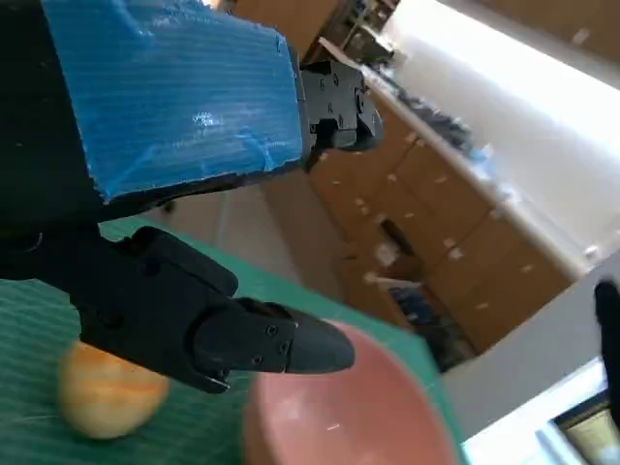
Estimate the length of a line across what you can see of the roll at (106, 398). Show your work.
Physical size ≈ 7.0 cm
Endpoints: (58, 378), (150, 416)
Apparent size = √((150 - 58)² + (416 - 378)²) = 100 px
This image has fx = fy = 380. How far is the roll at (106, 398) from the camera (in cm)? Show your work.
Distance from the camera = focal length · physical size / apparent size = 380 · 7.0 / 100 = 26.6 cm
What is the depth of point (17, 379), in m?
0.27
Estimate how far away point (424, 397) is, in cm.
38.0
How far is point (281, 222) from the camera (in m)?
2.23
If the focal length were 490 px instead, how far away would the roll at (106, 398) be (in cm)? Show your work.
Distance from the camera = focal length · physical size / apparent size = 490 · 7.0 / 100 = 34.3 cm
